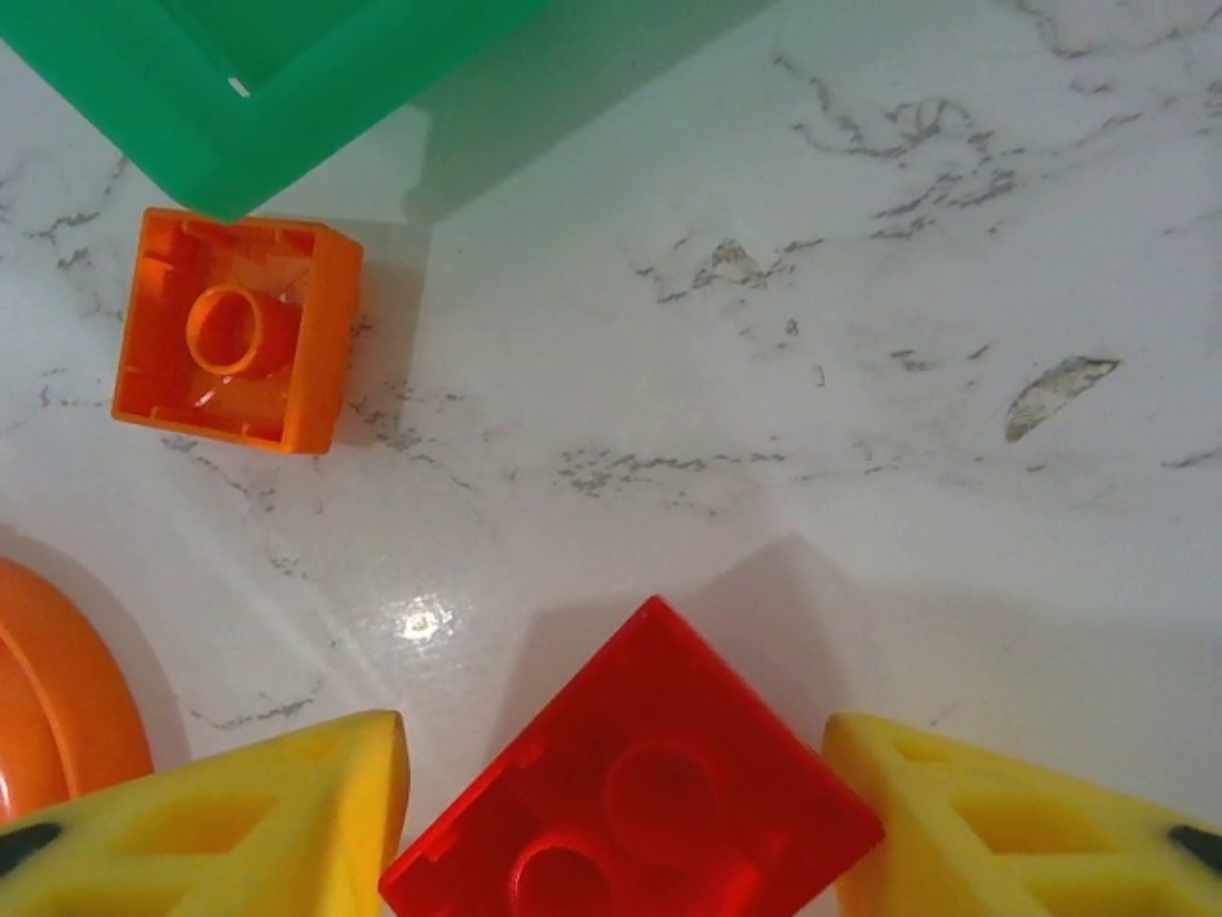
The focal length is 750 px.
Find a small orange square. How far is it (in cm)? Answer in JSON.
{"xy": [243, 306], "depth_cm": 11.0}
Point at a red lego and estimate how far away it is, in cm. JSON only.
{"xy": [655, 793], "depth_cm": 7.9}
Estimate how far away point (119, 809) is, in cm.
6.7
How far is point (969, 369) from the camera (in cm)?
9.2
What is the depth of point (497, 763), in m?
0.085
